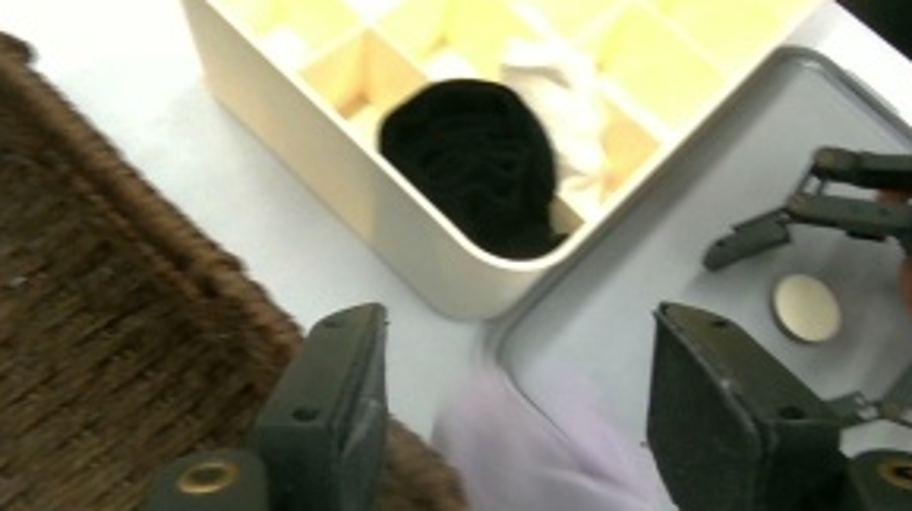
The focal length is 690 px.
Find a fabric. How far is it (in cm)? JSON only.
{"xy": [465, 146], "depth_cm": 24.7}
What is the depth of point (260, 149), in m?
0.310
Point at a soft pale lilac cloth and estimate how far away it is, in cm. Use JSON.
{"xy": [560, 474], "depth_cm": 28.4}
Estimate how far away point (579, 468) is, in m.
0.286
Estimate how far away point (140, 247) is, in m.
0.218
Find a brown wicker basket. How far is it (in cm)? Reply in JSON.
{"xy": [29, 326], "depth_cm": 26.0}
